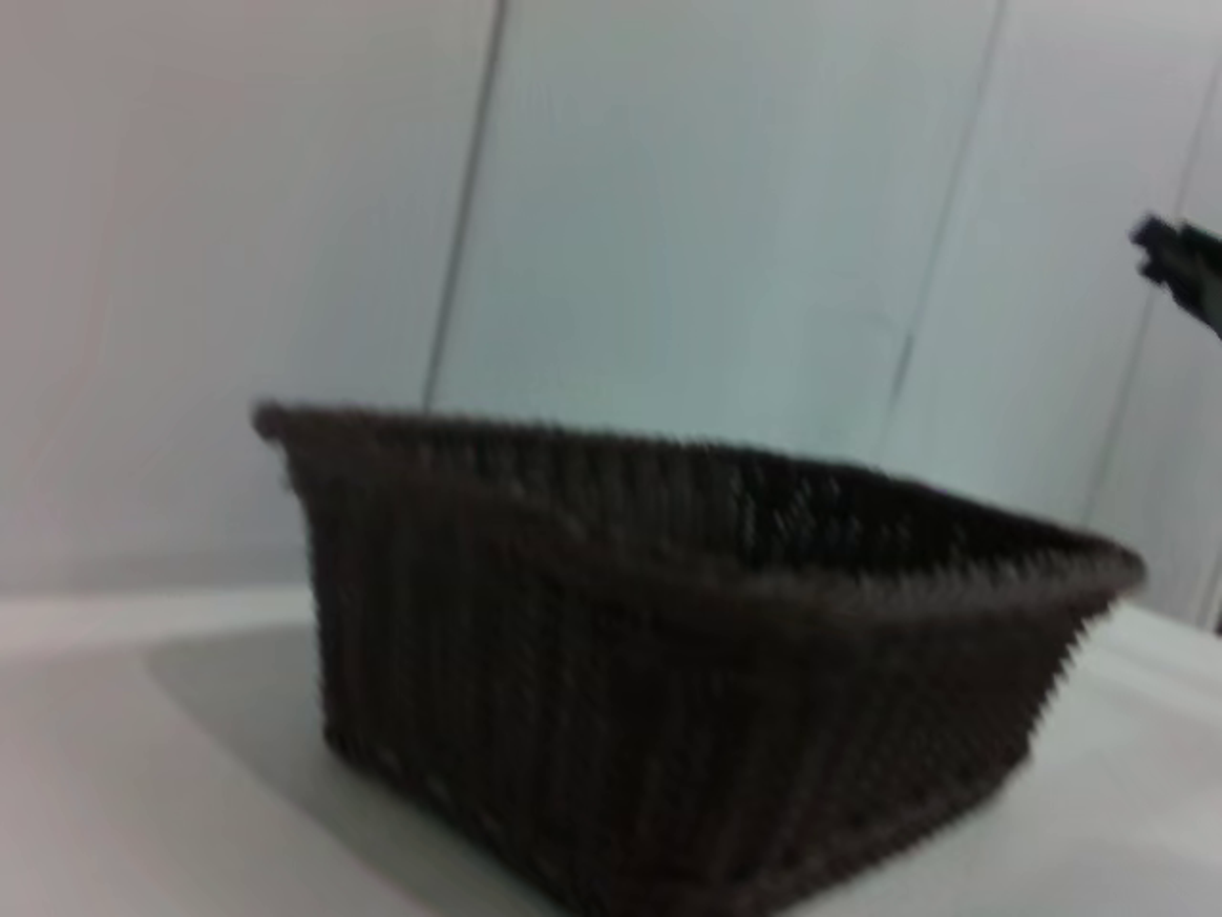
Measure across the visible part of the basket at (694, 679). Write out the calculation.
Actual size ≈ 22.7 cm
Edge pixels: (321, 646), (1037, 719)
Apparent size = √((1037 - 321)² + (719 - 646)²) = 720 px
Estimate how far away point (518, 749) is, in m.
0.278
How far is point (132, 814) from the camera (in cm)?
27.9
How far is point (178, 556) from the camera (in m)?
0.411
